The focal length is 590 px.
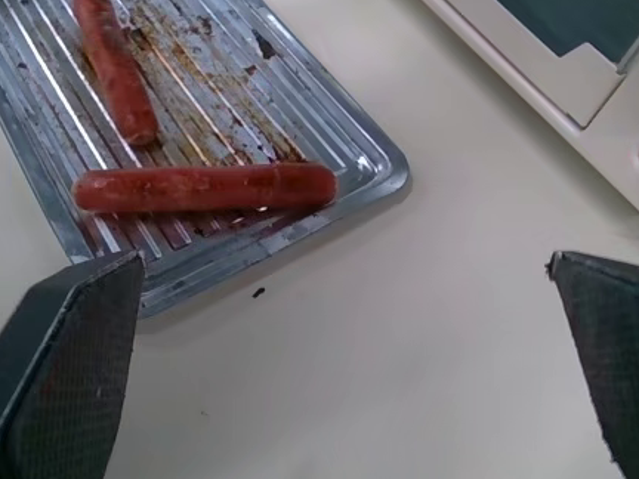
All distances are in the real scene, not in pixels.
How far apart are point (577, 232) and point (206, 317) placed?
0.519 feet

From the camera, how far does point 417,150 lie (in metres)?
0.27

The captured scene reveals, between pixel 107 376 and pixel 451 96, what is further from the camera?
pixel 451 96

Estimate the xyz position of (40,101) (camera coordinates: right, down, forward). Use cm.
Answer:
(-12.2, -6.1, 24.3)

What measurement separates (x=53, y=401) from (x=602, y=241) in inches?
9.48

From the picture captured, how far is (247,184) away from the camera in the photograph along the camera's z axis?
8.76 inches

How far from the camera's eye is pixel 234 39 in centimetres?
28.6

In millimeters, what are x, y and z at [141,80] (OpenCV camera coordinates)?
(-79, -71, 253)

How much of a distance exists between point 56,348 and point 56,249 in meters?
0.16

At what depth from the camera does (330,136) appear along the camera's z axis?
0.26 m

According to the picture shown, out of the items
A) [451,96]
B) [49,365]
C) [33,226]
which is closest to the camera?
[49,365]

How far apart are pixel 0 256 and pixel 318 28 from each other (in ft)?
0.63

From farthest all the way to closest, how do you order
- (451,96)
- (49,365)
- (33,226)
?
(451,96) > (33,226) > (49,365)

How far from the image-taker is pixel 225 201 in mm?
221

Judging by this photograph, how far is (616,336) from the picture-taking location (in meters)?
0.09

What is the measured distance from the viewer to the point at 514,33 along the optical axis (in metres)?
0.25

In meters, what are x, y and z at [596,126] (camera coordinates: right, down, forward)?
(0.106, -0.044, 0.232)

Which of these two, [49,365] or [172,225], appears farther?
[172,225]

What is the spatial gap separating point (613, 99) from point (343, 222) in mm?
109

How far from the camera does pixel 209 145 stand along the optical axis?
0.25 metres

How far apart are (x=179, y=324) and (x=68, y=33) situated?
164 millimetres

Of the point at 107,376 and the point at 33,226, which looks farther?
the point at 33,226

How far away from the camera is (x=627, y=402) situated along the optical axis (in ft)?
0.28
